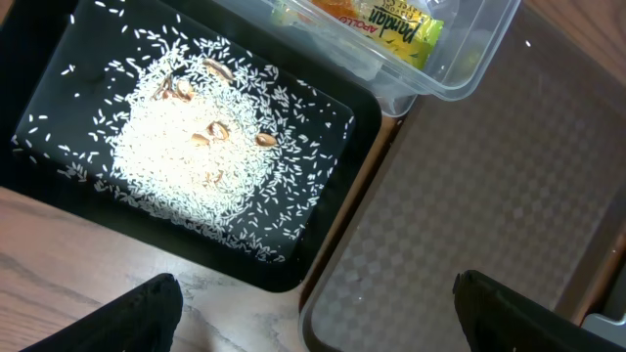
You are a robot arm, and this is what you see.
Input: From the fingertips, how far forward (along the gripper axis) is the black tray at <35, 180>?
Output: About 15.4 centimeters.
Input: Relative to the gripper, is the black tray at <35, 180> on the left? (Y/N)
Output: Y
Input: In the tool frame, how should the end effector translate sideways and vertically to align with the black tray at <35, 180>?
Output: Left: 22.4 centimeters, down: 4.2 centimeters.
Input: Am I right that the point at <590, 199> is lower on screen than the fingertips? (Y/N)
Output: N.
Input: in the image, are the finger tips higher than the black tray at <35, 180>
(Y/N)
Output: N.
